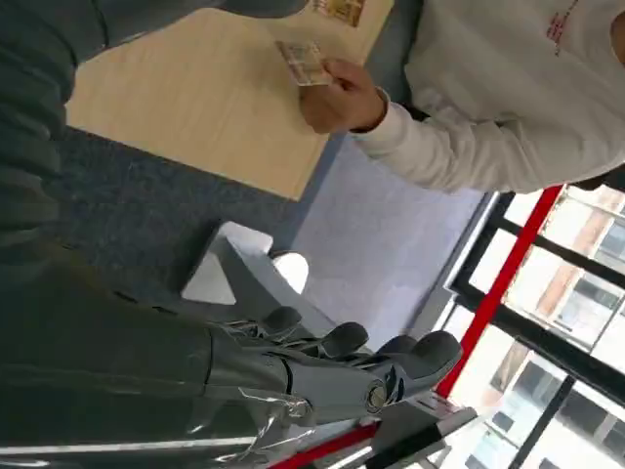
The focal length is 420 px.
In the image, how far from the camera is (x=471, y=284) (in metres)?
3.931

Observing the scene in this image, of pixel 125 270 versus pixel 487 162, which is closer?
pixel 487 162

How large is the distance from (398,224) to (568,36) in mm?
2029

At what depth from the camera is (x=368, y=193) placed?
2313 mm

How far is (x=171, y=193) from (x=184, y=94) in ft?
3.322

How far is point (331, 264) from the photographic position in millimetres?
2384

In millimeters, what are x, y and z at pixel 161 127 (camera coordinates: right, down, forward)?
(-158, -113, 458)

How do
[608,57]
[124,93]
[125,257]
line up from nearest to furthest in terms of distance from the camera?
[124,93]
[608,57]
[125,257]

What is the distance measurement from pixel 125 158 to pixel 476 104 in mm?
966

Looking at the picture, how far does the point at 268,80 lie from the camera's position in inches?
20.52

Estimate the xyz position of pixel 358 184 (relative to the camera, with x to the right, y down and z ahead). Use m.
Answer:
(0.246, -0.263, 2.203)

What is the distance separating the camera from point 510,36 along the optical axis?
2.552 ft

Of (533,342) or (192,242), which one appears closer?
(192,242)

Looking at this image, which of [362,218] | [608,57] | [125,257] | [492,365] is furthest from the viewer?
[492,365]

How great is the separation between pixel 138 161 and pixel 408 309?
2.836 m

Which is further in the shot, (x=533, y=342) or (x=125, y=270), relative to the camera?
(x=533, y=342)

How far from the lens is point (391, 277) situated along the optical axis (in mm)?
3049

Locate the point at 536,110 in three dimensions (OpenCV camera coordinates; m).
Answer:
(0.434, -0.240, 0.785)

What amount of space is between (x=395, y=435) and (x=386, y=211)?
5.291 ft

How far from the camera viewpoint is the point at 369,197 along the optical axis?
2.334m

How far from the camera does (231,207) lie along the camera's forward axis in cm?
162.7

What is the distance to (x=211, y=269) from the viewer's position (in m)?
1.669

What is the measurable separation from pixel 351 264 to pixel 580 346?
1.996 meters
